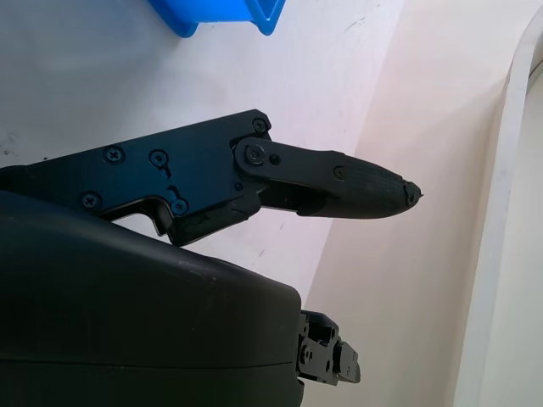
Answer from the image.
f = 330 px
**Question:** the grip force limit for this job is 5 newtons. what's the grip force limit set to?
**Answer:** the grip force limit is 5 newtons.

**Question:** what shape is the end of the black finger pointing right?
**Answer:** tapered to a point

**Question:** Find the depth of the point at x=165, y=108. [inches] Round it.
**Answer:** 9in

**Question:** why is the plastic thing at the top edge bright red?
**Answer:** it's actually blue, not red.

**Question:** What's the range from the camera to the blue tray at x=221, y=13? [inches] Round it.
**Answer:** 8in

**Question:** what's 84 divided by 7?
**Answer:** it's 12

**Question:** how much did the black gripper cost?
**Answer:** i can't tell its price from a photo.

